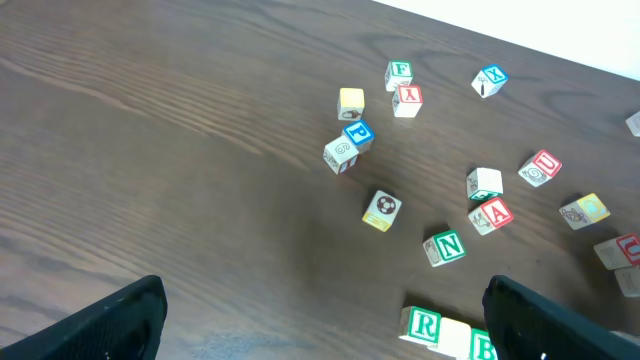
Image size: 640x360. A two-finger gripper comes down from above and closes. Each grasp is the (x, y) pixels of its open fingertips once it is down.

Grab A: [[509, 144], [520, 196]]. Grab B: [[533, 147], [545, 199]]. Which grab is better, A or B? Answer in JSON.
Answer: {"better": "B", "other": "slips"}

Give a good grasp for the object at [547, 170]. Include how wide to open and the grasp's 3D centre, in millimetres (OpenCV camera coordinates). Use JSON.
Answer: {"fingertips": [[522, 145], [545, 200]], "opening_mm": 80, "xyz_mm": [276, -11, 420]}

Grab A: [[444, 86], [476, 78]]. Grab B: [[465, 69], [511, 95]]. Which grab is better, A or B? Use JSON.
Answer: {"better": "B", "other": "finger_hits_object"}

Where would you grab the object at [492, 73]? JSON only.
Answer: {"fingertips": [[474, 73], [497, 98]]}

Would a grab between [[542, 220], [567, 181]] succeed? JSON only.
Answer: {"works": false, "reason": "slips"}

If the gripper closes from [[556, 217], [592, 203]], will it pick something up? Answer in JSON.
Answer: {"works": true}

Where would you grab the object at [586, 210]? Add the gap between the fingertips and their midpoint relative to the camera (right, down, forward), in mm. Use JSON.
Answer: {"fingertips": [[575, 233], [580, 195]], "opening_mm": 56, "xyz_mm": [317, 42, 398]}

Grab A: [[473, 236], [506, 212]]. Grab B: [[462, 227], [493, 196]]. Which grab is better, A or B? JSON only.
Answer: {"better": "A", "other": "blocked"}

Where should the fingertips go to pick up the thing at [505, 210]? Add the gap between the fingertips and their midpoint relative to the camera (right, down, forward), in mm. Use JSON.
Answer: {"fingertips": [[454, 209], [516, 222]], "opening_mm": 76, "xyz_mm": [196, 42, 387]}

